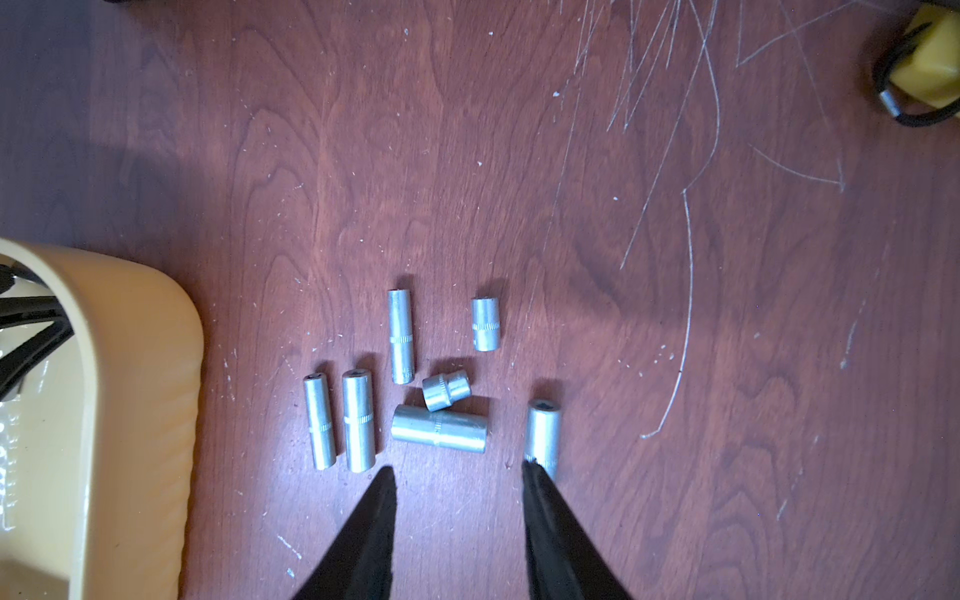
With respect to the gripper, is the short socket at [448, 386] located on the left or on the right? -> Left.
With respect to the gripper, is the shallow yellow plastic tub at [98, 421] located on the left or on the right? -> Left.
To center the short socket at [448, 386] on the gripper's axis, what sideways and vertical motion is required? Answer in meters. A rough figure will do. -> 0.01 m left / 0.02 m down.
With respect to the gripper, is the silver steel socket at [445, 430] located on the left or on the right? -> Left.
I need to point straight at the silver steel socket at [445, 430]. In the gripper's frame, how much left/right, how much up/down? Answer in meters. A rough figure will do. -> 0.01 m left / 0.04 m down.
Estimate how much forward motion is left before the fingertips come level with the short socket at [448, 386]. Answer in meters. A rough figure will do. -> 0.07 m.
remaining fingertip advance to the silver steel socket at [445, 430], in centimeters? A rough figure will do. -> 6 cm.
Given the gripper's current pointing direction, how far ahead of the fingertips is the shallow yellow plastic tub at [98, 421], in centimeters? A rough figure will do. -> 4 cm.
